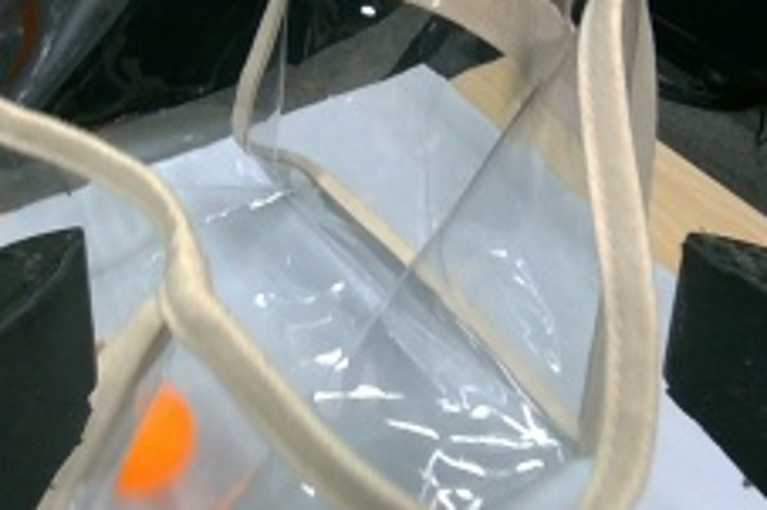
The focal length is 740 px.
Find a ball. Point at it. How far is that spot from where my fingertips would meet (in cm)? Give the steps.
Where the fingertips would meet: pixel (377, 268), depth ≈ 11.2 cm
Ball: pixel (157, 440), depth ≈ 31.0 cm
Ahead = object depth - fingertip depth = 31.0 - 11.2 = 19.8 cm
Right of the fingertips ≈ -7.7 cm
Down from the fingertips ≈ 8.5 cm
Distance = √(ahead² + right² + down²) = √(19.8² + (-7.7)² + 8.5²) = 22.9 cm
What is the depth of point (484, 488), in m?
0.293
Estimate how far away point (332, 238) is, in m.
0.389
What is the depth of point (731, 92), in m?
1.445
